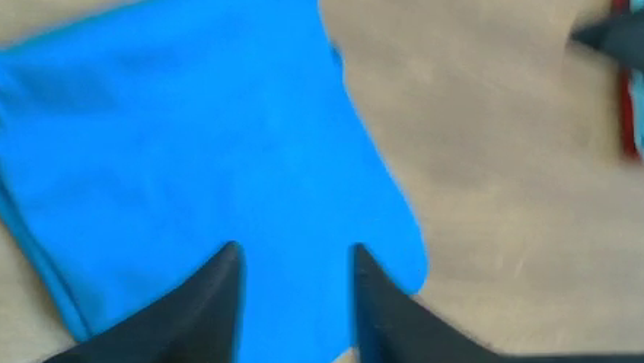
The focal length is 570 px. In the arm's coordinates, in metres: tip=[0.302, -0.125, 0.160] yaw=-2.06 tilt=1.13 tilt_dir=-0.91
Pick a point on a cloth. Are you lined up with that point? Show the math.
Cloth: pixel (172, 126)
Going straight down, the gripper lands at: (109, 250)
Gap right in the picture ≈ 0.029 m
Gap up in the picture ≈ 0.058 m
Picture right, in the arm's axes = (cos(yaw), sin(yaw)) = (cos(-2.06), sin(-2.06)) = (-0.470, -0.883)
Picture up, in the arm's axes = (-sin(yaw), cos(yaw)) = (0.883, -0.470)
Move = gap right · picture right + gap up · picture up = 0.029 · (-0.470, -0.883) + 0.058 · (0.883, -0.470) = (0.038, -0.053) m
New position = tip + move = (0.302, -0.125) + (0.038, -0.053) = (0.340, -0.178) m
Length of the move = √(0.038² + (-0.053)²) = 0.065 m
Lined up (within 0.02 m)? 0.065 ≥ 0.02, so no
